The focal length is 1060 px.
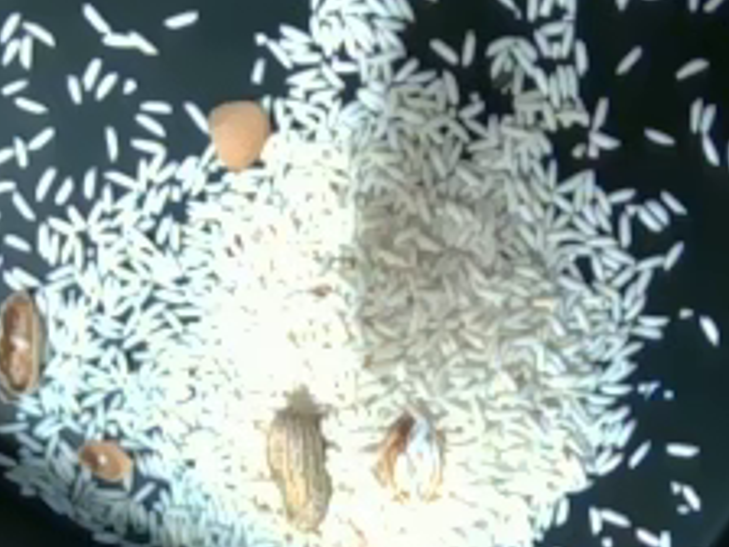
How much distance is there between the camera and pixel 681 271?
22.6 cm

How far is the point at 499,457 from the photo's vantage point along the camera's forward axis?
22.1 centimetres

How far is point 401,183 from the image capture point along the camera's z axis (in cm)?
22.0

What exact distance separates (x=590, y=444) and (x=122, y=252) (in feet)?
0.351

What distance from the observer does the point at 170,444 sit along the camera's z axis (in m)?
0.221

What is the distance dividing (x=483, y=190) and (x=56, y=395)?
99 mm

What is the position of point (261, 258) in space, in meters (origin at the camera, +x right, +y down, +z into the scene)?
(-0.022, -0.003, 0.219)

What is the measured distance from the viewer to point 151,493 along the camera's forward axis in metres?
0.223

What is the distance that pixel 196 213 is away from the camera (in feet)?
0.717

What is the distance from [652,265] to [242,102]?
91 millimetres

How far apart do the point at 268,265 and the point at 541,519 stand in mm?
80

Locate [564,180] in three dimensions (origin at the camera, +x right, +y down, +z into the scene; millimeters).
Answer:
(41, -19, 223)

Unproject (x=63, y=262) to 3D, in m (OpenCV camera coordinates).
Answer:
(-0.063, -0.002, 0.218)

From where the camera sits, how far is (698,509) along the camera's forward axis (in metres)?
0.230

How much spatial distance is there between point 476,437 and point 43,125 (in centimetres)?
11.0

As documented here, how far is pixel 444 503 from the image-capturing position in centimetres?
22.0

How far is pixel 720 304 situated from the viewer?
0.744ft

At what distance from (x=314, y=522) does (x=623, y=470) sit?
0.068 metres
